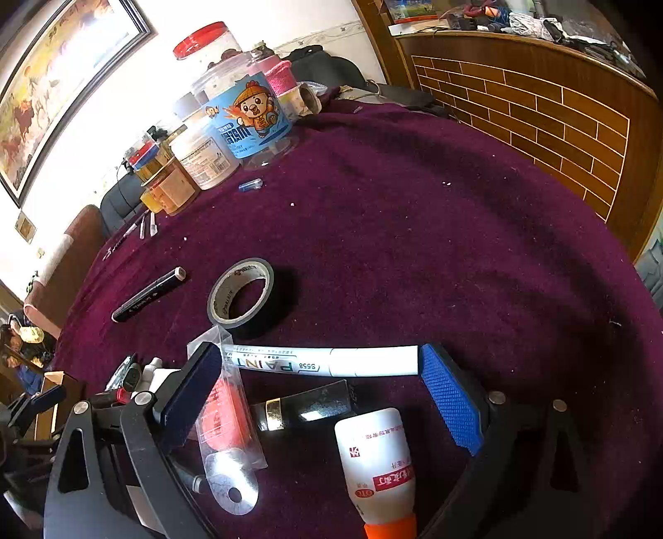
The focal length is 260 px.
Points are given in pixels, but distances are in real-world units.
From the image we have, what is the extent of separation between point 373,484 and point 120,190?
1.787 metres

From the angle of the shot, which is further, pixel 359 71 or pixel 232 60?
pixel 359 71

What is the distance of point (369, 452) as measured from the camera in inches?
2.83

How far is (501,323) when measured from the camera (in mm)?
102

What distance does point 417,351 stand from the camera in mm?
103

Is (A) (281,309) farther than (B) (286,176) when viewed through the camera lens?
No

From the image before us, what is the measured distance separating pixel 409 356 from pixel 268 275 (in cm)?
10.1

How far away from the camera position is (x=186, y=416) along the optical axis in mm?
71

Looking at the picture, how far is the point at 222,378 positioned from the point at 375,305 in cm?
9.2

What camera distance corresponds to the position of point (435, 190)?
174mm

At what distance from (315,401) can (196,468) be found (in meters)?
0.100

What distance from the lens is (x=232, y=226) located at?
0.263m

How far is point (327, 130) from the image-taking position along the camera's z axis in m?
0.295

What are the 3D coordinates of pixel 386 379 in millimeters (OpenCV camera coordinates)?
(33, 52, 113)

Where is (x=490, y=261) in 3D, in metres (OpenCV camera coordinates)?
(0.099, -0.006, 0.123)

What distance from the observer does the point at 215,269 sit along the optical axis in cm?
22.7

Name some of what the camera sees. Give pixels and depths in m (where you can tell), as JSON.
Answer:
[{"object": "brick-pattern wooden counter", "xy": [538, 104]}, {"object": "white glue bottle", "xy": [377, 460], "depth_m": 0.070}, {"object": "black tape roll", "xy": [242, 296], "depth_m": 0.189}, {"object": "white paint marker", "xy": [323, 362], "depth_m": 0.119}]

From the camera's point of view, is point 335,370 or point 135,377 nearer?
point 335,370
